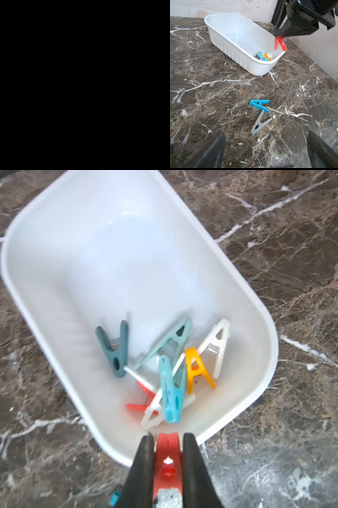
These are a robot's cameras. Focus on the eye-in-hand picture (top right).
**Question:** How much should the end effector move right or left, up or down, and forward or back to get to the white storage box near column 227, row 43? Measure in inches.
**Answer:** 4.1 left; 2.5 up; 8.4 forward

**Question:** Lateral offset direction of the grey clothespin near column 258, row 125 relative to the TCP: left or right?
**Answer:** left

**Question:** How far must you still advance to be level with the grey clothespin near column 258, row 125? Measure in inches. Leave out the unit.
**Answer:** 3.0

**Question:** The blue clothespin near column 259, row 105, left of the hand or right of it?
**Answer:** left

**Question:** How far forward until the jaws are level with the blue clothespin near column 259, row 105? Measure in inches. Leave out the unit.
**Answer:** 4.6

